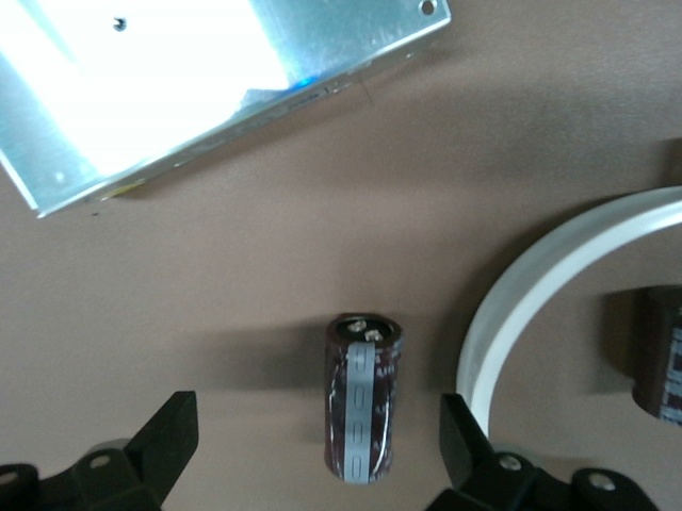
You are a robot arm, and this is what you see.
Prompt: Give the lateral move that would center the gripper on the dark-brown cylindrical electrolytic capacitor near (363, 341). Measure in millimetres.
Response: 17 millimetres right, more or less.

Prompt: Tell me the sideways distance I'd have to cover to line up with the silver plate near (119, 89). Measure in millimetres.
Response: I'd say 51 millimetres left.

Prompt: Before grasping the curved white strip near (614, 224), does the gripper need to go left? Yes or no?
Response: no

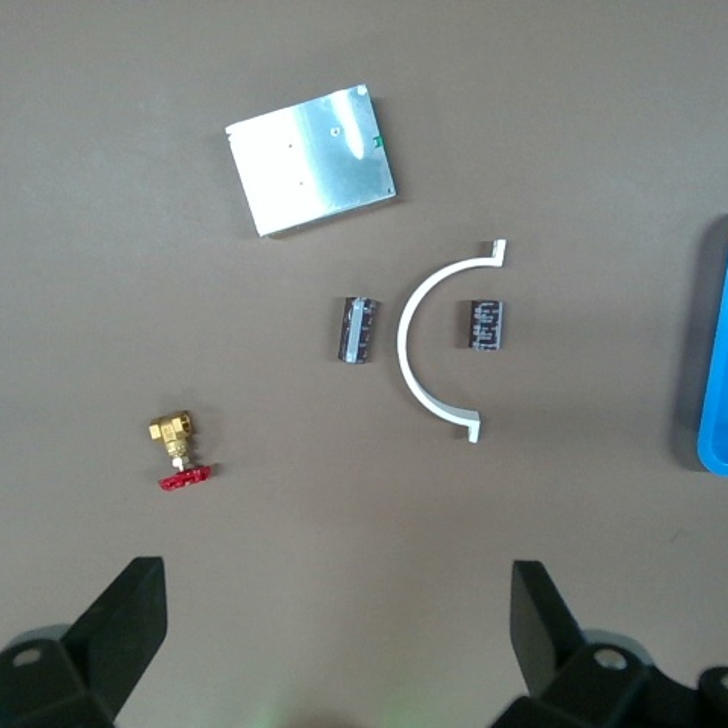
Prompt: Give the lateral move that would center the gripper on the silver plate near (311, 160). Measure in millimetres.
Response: 47 millimetres left, more or less.

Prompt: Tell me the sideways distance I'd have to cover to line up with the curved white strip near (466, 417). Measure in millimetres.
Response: I'd say 100 millimetres right.

